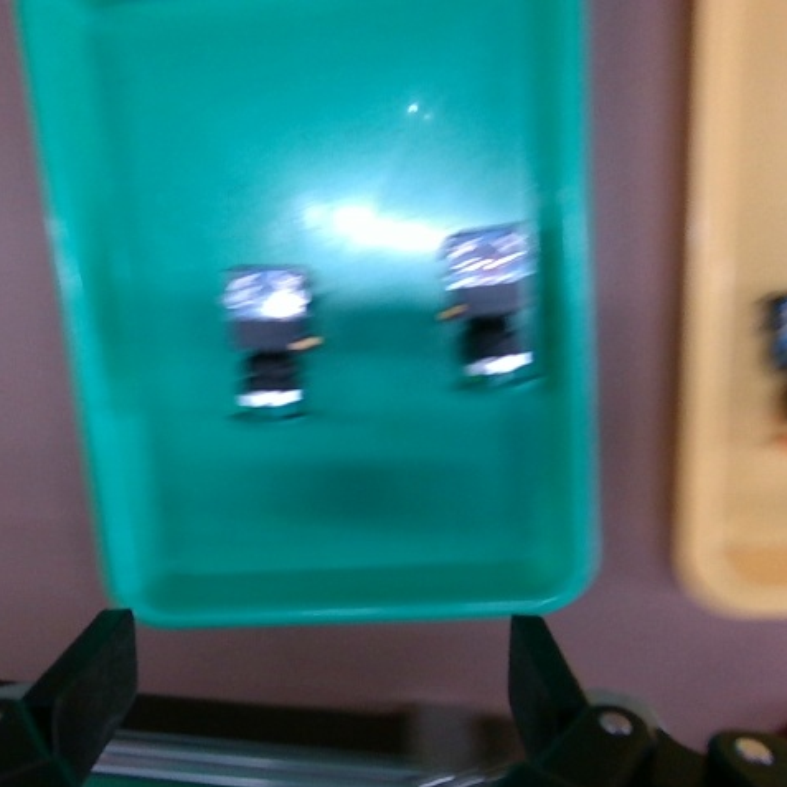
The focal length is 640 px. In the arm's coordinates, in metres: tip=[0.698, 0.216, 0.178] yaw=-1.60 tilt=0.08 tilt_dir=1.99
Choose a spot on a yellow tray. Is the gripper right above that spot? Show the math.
Yellow tray: pixel (786, 535)
Spot straight below the gripper: (369, 461)
Offset right in the image ≈ 0.219 m
Offset up in the image ≈ -0.039 m
Image right, in the arm's axes = (cos(yaw), sin(yaw)) = (cos(-1.60), sin(-1.60)) = (-0.029, -1.000)
Image up, in the arm's axes = (-sin(yaw), cos(yaw)) = (1.000, -0.029)
Move = offset right × image right + offset up × image up = 0.219 × (-0.029, -1.000) + (-0.039) × (1.000, -0.029) = (-0.045, -0.218) m
New position = tip + move = (0.698, 0.216) + (-0.045, -0.218) = (0.653, -0.002) m
Distance to move = √((-0.045)² + (-0.218)²) = 0.223 m
Lined up (within 0.02 m)? 0.223 ≥ 0.02, so no
